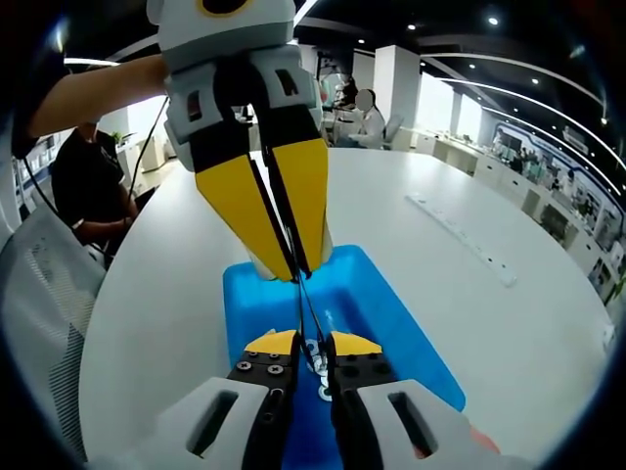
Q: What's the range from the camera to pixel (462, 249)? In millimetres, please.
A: 280 mm
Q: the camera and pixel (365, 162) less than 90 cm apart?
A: yes
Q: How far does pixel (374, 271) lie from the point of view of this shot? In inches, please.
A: 6.5 in
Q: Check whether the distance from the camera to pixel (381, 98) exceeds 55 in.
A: yes
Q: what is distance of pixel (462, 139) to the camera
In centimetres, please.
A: 370.2 cm
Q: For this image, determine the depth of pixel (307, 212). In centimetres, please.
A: 7.2 cm
